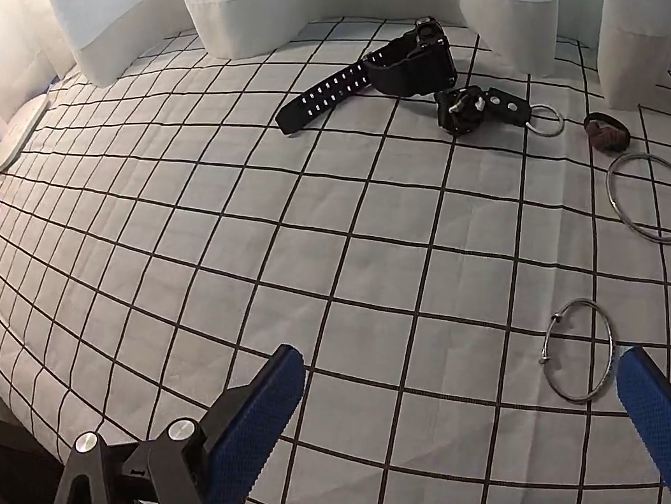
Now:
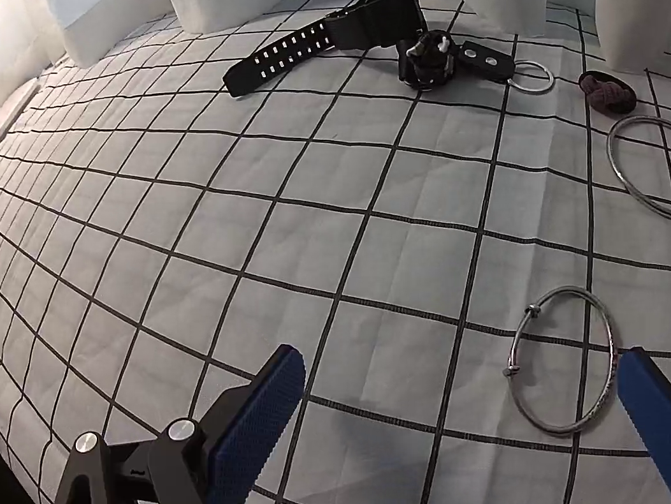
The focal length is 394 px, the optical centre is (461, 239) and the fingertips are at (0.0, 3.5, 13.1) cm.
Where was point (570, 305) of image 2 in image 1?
[582, 311]
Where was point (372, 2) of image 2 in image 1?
[414, 58]
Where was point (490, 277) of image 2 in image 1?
[525, 294]
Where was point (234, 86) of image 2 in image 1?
[285, 124]
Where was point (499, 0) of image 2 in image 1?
[514, 42]
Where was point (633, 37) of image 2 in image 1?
[629, 80]
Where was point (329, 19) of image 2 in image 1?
[371, 65]
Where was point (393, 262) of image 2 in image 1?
[454, 285]
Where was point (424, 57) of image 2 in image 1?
[464, 113]
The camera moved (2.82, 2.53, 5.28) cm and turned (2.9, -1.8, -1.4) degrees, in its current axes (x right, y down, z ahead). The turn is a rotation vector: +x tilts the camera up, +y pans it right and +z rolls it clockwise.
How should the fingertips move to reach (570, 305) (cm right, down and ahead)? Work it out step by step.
In image 1: (582, 311)
Lens distortion: too large to triangulate
Depth by eye ≈ 14.3 cm
Right of the camera ≈ 4.1 cm
Down from the camera ≈ 2.5 cm
From the fingertips = (right, down, depth) - fingertips = (4.1, 2.5, 14.3) - (0.0, 3.5, 13.1) = (4.1, -1.0, 1.2) cm
Between the fingers? maybe
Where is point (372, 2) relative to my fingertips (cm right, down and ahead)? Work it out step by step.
In image 1: (414, 58)
Lens distortion: too large to triangulate
Depth by eye ≈ 18.2 cm
Right of the camera ≈ -4.8 cm
Down from the camera ≈ -12.8 cm
From the fingertips = (right, down, depth) - fingertips = (-4.8, -12.8, 18.2) - (0.0, 3.5, 13.1) = (-4.8, -16.3, 5.1) cm
Between the fingers? no
